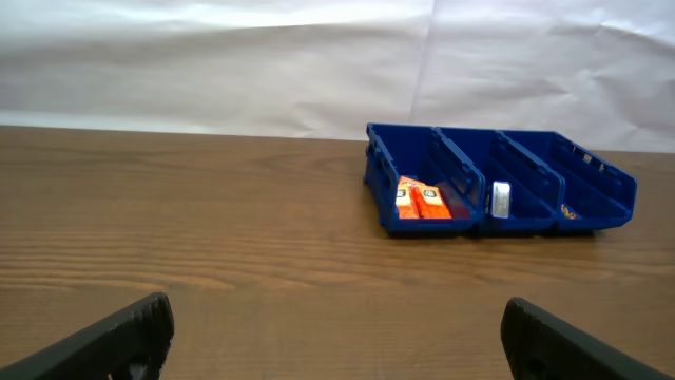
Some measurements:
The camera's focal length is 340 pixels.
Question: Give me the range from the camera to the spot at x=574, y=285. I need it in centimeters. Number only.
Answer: 35.0

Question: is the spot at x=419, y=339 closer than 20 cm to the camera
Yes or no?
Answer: no

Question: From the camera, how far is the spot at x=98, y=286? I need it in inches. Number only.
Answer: 11.8

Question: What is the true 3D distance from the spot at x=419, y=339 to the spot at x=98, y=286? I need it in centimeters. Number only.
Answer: 28.1

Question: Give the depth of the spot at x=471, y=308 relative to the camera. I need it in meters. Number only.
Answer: 0.312

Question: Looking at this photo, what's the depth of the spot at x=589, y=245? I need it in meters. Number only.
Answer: 0.411

